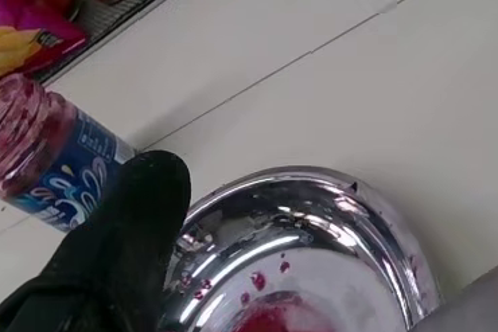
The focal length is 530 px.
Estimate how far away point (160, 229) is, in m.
0.09
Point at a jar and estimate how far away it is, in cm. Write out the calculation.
Pixel: (37, 153)
Opposite edges: (5, 200), (73, 105)
Size in pixels = √((73 − 5)² + (200 − 105)²) = 117 px
True size ≈ 5.4 cm
Depth = focal length × true size / size in pixels = 530 × 5.4 / 117 = 24.5 cm
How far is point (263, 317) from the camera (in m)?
0.20
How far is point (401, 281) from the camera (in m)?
0.15
